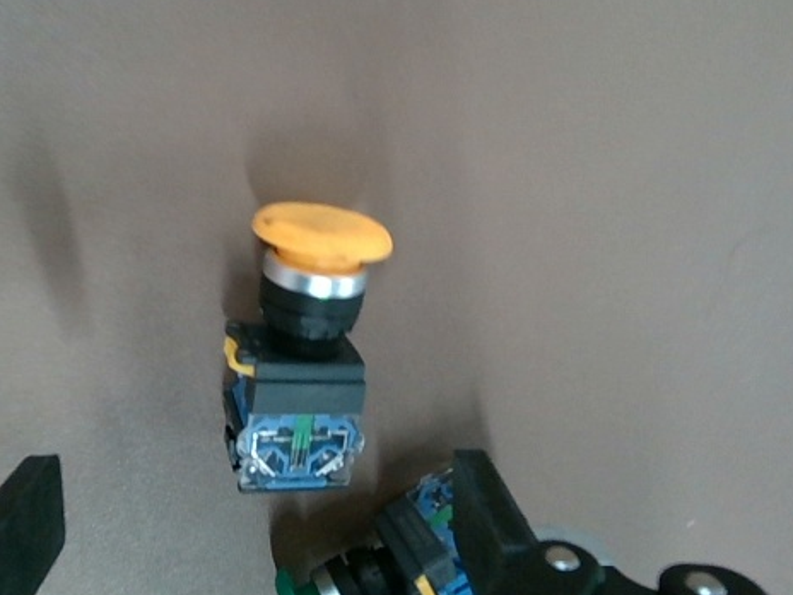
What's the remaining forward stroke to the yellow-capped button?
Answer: approximately 1.4 centimeters
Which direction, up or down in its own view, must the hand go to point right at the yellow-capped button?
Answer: up
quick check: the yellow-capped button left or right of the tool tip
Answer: right
